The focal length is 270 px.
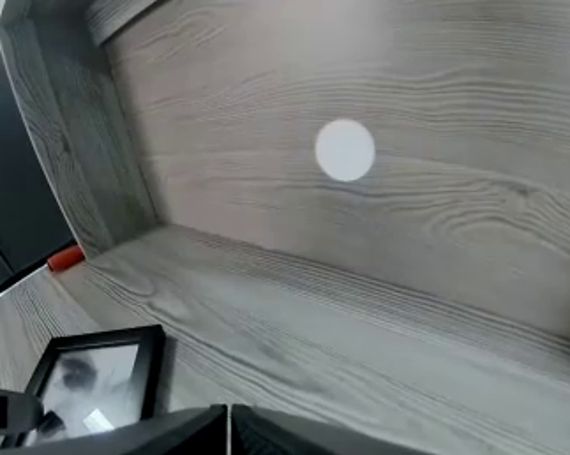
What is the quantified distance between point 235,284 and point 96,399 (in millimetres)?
158

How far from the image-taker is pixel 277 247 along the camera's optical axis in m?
0.297

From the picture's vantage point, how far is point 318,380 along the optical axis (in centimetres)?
15.8

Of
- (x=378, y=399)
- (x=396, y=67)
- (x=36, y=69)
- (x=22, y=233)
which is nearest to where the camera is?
(x=378, y=399)

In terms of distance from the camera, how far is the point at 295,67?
0.204m

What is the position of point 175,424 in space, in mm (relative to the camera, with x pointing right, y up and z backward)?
(-36, -69, -72)

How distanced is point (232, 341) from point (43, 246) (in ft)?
1.532

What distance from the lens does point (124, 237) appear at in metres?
0.361

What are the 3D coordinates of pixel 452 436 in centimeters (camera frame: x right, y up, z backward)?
(10.5, -11.4, -11.8)

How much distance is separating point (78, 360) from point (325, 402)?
7.59 inches

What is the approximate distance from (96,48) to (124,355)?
38.9 centimetres

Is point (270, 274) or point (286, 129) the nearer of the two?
point (286, 129)

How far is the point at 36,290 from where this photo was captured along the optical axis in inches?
9.96

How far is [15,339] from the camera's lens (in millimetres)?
177

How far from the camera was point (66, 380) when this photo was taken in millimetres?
137

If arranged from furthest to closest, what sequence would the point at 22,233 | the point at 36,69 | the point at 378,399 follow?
the point at 22,233 → the point at 36,69 → the point at 378,399

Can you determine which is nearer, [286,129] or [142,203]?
[286,129]

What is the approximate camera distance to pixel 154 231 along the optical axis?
0.374 m

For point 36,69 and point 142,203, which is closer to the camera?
point 36,69

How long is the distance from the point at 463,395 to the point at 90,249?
1.433ft

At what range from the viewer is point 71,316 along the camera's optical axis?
21.1 cm

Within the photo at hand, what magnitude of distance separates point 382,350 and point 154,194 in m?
0.366

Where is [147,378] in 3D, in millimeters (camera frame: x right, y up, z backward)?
(-90, -100, -144)
